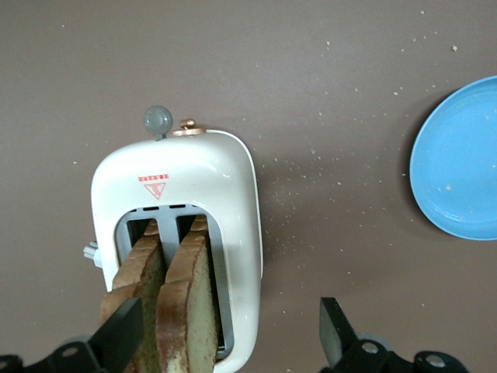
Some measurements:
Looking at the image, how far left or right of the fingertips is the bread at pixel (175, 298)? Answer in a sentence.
The left-right offset of the bread at pixel (175, 298) with respect to the end effector is 3.7 centimeters to the left.
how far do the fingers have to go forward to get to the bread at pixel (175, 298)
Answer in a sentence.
Ignoring sideways offset, the bread at pixel (175, 298) is ahead of the fingertips along the gripper's axis by 2.2 centimeters.
